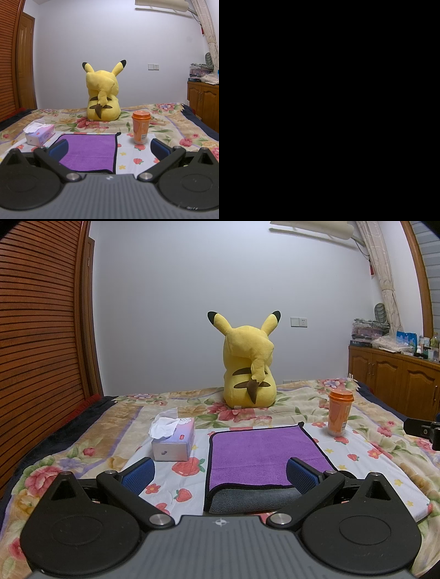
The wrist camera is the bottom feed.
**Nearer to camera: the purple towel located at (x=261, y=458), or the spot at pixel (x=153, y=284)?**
the purple towel located at (x=261, y=458)

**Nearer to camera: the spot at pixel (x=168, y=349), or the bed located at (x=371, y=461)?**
the bed located at (x=371, y=461)

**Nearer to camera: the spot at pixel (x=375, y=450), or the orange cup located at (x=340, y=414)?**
the spot at pixel (x=375, y=450)

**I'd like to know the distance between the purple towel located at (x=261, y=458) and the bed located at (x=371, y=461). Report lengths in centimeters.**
30 cm

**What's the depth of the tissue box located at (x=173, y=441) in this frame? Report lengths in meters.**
0.47 m

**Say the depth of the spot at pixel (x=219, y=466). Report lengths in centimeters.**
46 cm

